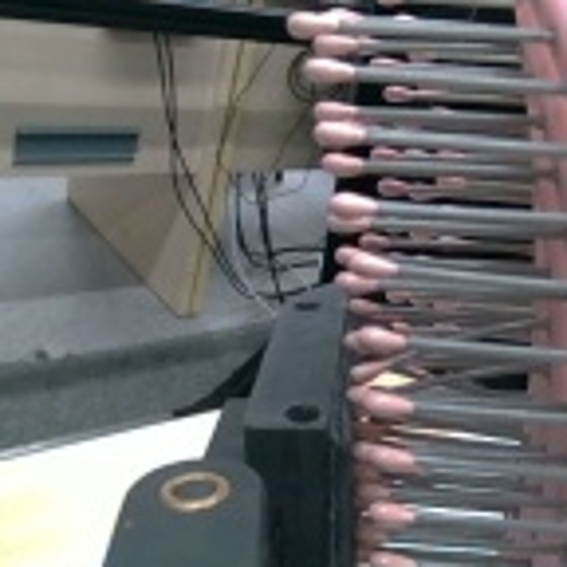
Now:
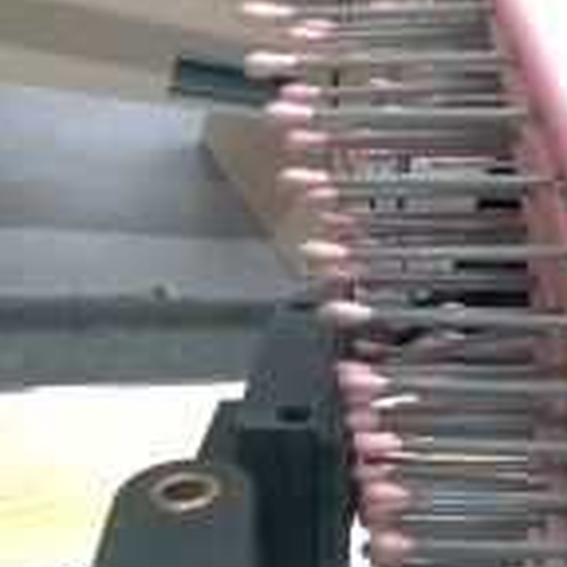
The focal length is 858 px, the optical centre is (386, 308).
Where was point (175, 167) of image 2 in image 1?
[44, 227]
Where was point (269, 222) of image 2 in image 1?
[143, 267]
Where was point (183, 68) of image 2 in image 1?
[23, 142]
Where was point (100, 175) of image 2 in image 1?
out of view
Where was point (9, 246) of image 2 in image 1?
out of view
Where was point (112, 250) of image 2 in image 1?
out of view
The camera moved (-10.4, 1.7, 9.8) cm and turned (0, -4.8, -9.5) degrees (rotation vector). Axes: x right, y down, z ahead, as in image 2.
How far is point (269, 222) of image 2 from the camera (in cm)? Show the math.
Same point in image 1: (143, 267)
Lens distortion: small
Corrected for the turn = (143, 267) rotated by (0, 4.8, 9.5) degrees = (229, 235)
Disparity in x = 229 - 269 = -40 px
Pixels from centre = 229 - 386 = -157 px
Depth = (focal length * move right - pixels from centre * move ahead) / disparity = (858 * (-10.4) - (-157) * 9.8) / (-40) = (-8923.2 - (-1538.6)) / (-40) = -7384.6 / (-40) = 184.6 cm
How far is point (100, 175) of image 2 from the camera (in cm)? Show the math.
Same point in image 1: out of view, so can't triangulate
Estimated depth: about 175.9 cm
